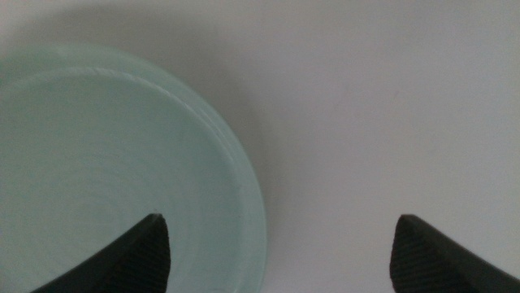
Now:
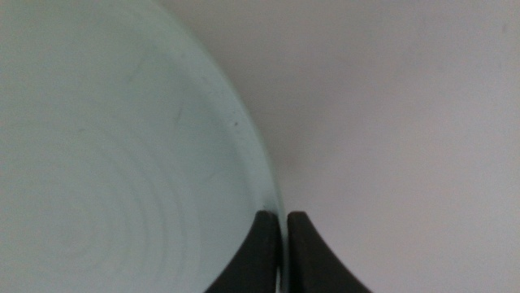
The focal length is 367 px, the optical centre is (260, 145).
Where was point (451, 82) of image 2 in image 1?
[365, 112]
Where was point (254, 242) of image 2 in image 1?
on the gripper
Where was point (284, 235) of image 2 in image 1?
on the gripper
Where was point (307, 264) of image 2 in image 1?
on the gripper
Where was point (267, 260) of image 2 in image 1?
on the gripper
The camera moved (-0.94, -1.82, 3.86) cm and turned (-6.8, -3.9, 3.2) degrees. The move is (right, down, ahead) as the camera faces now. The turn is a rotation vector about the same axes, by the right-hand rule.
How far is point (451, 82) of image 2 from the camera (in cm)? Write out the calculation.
Match in image 1: (365, 112)
Lens distortion: small
With the camera's turn undone = (365, 112) rotated by (6.8, 3.9, -3.2) degrees = (392, 59)
Disparity in x = 392 − 451 = -59 px
Pixels from centre = 392 − 260 = 132 px
Depth = (focal length × move right − pixels from centre × move ahead) / disparity = (367 × (-0.94) − 132 × 3.86) / (-59) = (-344.98 − 509.52) / (-59) = -854.5 / (-59) = 14.5 cm
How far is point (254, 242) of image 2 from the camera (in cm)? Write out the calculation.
Match in image 1: it moves with the camera, so can't triangulate
Depth by eye ≈ 9.6 cm
